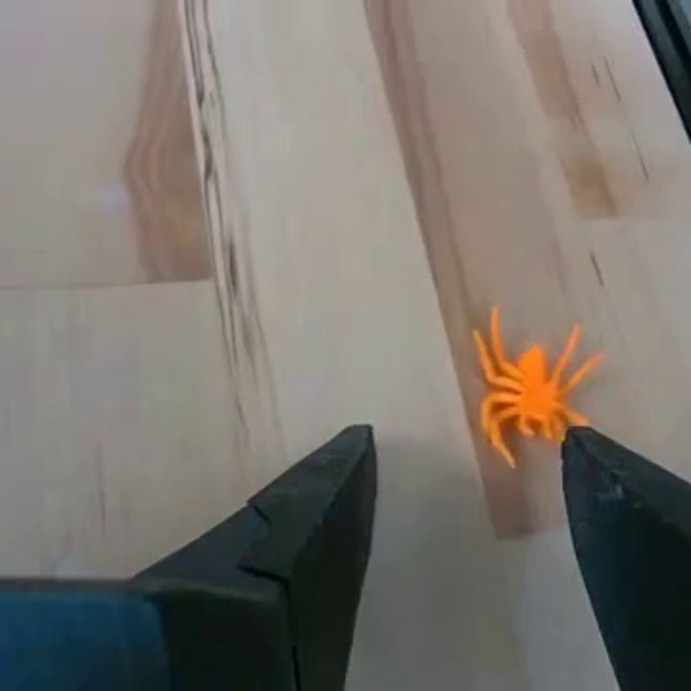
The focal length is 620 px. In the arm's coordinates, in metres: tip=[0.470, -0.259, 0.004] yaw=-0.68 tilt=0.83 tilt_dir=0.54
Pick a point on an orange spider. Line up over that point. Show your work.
Orange spider: pixel (530, 392)
Where the gripper would land: (455, 470)
Error right in the picture ≈ 0.017 m
Error up in the picture ≈ 0.017 m
Picture right, in the arm's axes = (cos(yaw), sin(yaw)) = (cos(-0.68), sin(-0.68)) = (0.778, -0.629)
Picture up, in the arm's axes = (-sin(yaw), cos(yaw)) = (0.629, 0.778)
Move = error right × picture right + error up × picture up = 0.017 × (0.778, -0.629) + 0.017 × (0.629, 0.778) = (0.024, 0.003) m
Target = tip + move = (0.470, -0.259) + (0.024, 0.003) = (0.494, -0.256) m
Distance to move = √(0.024² + 0.003²) = 0.024 m
Lined up before moving (within 0.02 m)? 0.024 ≥ 0.02, so no
